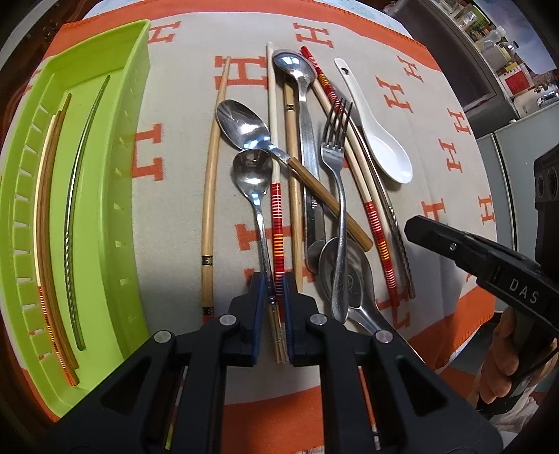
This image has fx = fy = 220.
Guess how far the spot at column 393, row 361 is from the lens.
~50 mm.

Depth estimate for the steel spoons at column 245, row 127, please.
~135 mm.

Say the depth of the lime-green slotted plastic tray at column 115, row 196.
~93 mm.

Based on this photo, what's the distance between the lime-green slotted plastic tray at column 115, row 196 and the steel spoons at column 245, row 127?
~93 mm.

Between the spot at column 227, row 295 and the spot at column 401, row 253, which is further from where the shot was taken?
The spot at column 401, row 253.

